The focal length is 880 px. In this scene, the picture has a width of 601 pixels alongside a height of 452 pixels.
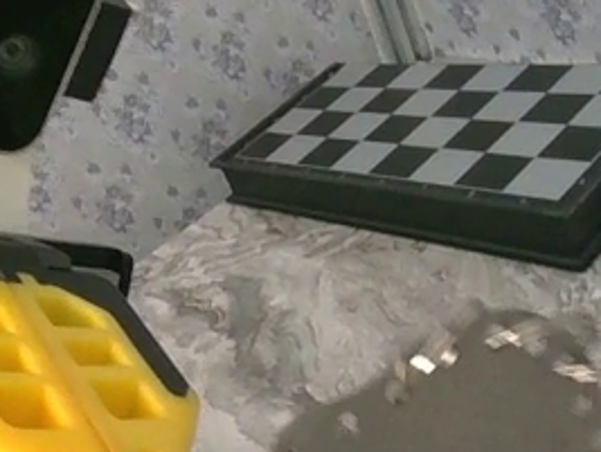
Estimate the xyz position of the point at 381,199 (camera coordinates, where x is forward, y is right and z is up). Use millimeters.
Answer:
(659, 58, 20)

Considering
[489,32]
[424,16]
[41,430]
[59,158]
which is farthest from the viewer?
[424,16]

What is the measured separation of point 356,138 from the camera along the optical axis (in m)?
0.732

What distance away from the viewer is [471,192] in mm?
601

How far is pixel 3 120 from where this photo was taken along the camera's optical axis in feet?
0.571

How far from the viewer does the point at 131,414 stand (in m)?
0.146

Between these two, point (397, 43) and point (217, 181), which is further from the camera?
point (397, 43)

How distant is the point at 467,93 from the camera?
2.370 ft

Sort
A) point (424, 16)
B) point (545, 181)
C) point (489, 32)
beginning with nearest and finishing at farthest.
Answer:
point (545, 181)
point (489, 32)
point (424, 16)

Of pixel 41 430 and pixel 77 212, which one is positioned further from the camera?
pixel 77 212

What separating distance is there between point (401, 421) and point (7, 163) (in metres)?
0.371

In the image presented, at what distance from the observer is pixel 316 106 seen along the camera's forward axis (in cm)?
81.7

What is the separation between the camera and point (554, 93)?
26.35 inches

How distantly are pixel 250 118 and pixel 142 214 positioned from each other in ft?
0.484

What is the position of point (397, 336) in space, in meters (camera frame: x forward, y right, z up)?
(0.572, 0.061, -0.071)

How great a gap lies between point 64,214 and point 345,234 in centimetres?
26.9

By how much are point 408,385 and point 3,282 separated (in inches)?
15.74

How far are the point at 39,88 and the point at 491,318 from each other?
42.5cm

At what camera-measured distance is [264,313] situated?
647 millimetres

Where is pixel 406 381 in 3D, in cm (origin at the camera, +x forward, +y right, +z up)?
(53.5, 6.2, -9.3)

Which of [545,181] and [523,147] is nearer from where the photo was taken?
[545,181]

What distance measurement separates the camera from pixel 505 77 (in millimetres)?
721

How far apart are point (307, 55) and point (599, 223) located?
1.381ft
